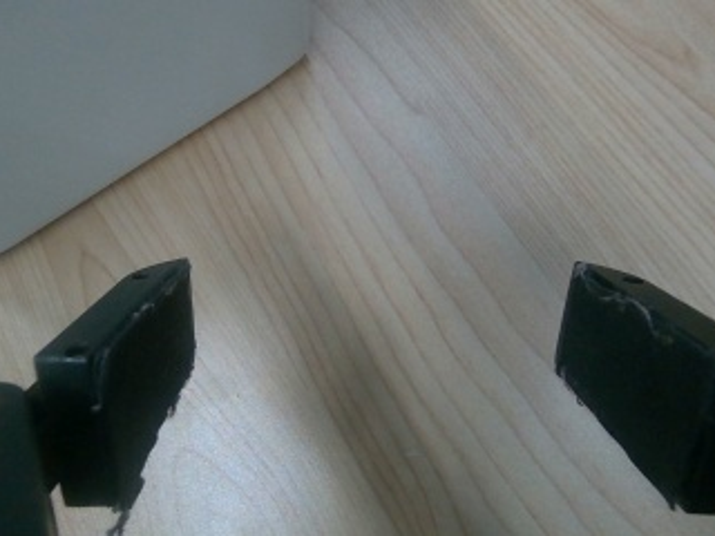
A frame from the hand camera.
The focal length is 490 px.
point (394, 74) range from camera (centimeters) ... 18.2
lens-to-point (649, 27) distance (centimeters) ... 18.8
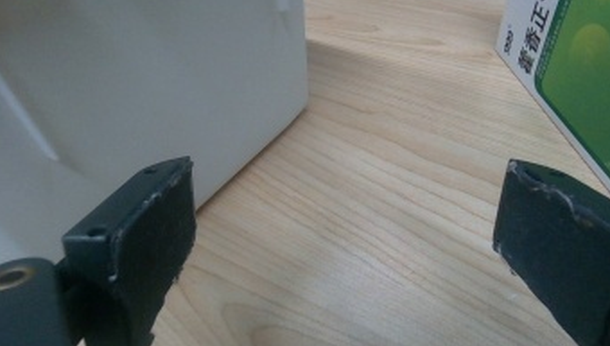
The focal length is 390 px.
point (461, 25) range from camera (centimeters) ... 28.5
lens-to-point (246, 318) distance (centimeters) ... 14.2
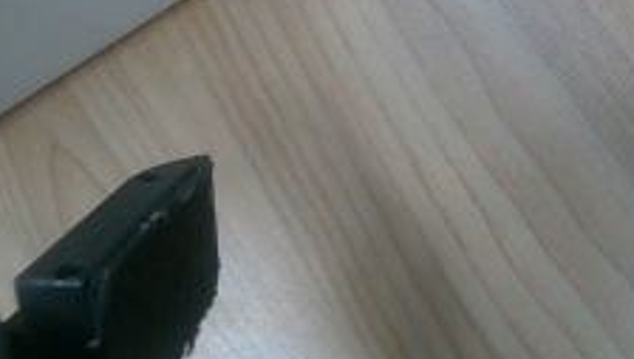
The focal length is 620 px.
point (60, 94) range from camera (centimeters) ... 18.5
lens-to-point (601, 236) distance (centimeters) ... 15.6
